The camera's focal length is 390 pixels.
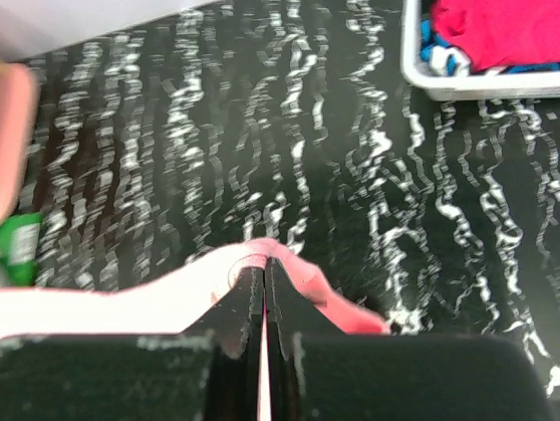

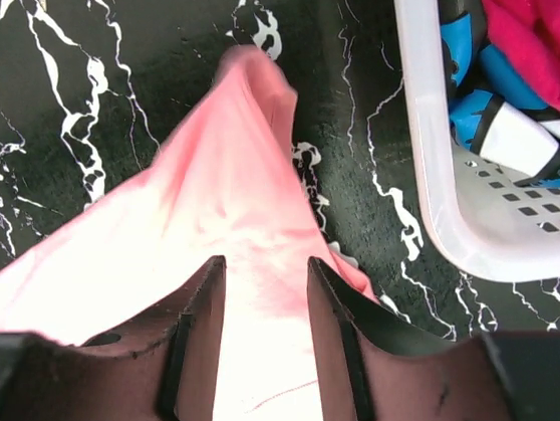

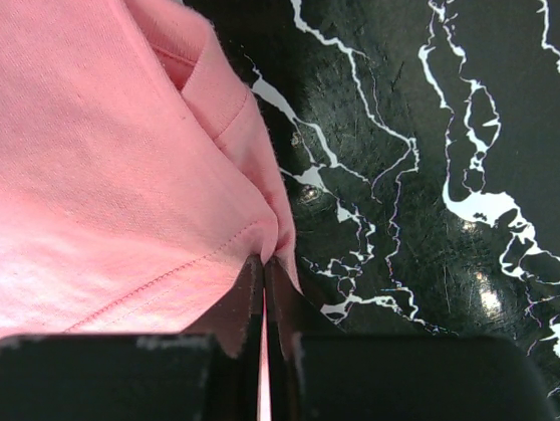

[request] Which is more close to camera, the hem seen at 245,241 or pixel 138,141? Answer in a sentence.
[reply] I'd say pixel 138,141.
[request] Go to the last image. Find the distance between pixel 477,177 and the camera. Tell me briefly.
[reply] Roughly 14.6 cm from the viewpoint.
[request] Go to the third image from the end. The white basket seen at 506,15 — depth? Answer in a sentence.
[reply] The camera is 50.9 cm from the white basket seen at 506,15.
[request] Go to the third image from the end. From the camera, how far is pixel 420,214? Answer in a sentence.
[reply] It's about 54.2 cm away.
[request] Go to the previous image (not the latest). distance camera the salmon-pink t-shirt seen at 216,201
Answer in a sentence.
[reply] It's about 24.0 cm away.
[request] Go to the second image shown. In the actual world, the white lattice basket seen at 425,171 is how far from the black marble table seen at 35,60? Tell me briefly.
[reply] 23.4 cm
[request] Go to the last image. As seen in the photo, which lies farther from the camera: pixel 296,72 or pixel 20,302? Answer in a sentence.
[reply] Pixel 20,302 is the more distant one.
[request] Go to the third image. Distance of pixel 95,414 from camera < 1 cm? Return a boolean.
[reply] false
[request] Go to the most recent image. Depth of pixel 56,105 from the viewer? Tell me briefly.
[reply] 11.0 cm or so.
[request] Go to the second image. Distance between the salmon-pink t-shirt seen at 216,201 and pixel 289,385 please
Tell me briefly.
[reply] 15.0 cm
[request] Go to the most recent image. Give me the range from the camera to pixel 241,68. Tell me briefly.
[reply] Roughly 11.6 cm.
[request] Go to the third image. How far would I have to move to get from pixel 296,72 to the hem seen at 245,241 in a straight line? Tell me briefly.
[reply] About 5.9 cm, straight-line.
